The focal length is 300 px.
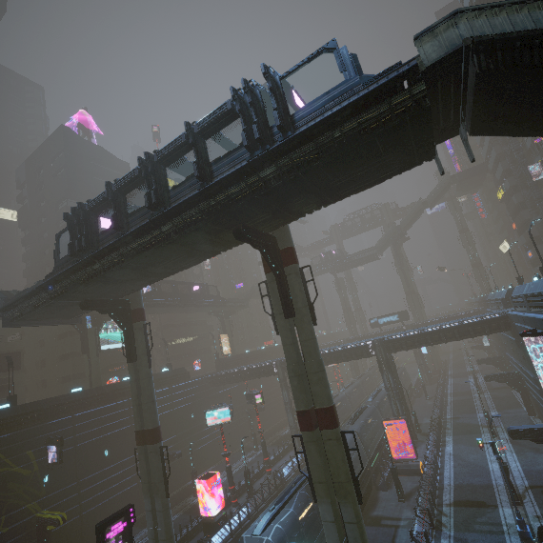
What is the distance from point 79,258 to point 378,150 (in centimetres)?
1744

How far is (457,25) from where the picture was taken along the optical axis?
9281mm

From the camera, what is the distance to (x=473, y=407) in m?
40.0

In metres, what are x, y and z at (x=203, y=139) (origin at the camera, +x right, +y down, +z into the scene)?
(-3.12, -6.06, 14.27)

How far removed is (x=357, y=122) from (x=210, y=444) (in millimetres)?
45612

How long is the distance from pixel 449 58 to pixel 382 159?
12.5 feet

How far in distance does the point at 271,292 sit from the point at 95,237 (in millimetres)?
10648

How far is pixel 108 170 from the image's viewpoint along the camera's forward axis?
57.2 meters

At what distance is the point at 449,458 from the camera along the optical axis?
2805 cm

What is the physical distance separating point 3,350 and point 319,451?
43963 mm

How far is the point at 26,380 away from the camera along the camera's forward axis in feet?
157

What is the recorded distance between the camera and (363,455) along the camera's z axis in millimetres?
26732

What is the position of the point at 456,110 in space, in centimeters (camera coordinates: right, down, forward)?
(735, -639, 1199)

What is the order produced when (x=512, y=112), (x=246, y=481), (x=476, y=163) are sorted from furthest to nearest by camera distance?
(x=476, y=163), (x=246, y=481), (x=512, y=112)

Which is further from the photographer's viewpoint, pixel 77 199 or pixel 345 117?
pixel 77 199

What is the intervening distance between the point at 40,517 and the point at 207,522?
13.8 metres

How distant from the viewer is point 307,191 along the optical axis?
13.8 m

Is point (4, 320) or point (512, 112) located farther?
point (4, 320)

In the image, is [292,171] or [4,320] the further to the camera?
[4,320]

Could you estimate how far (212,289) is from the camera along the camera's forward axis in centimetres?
7680

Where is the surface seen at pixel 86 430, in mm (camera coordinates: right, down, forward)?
(-18727, 16070, 31127)

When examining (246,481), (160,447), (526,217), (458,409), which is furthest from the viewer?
(526,217)

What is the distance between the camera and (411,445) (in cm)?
3197
